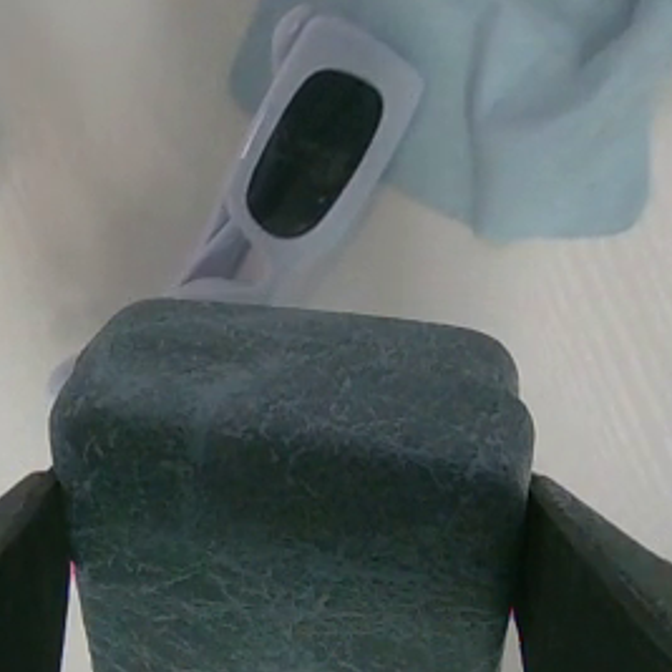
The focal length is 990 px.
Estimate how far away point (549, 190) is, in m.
0.280
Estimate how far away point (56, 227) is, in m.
0.332
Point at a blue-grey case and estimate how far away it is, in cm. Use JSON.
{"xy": [288, 632], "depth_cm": 14.3}
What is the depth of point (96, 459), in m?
0.134
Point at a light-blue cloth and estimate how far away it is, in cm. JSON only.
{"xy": [544, 3], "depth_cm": 26.8}
